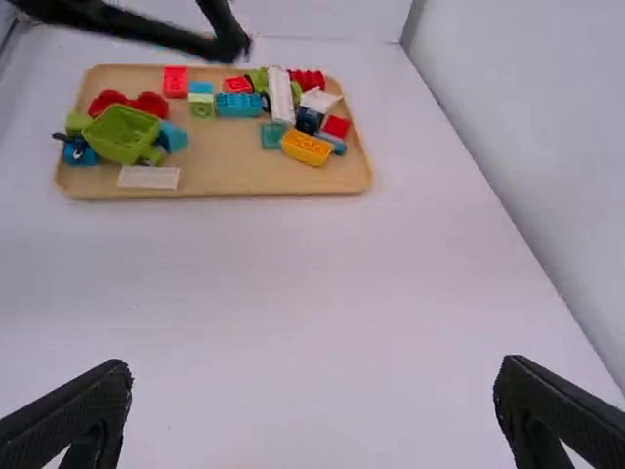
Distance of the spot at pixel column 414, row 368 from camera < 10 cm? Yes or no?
No
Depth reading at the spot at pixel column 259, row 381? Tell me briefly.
Somewhere near 34.0 cm.
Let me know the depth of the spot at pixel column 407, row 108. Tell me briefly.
Depth: 64.5 cm.
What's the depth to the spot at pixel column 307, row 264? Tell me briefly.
Depth: 42.2 cm.
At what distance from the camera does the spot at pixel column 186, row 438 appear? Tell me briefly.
30.4 cm from the camera.
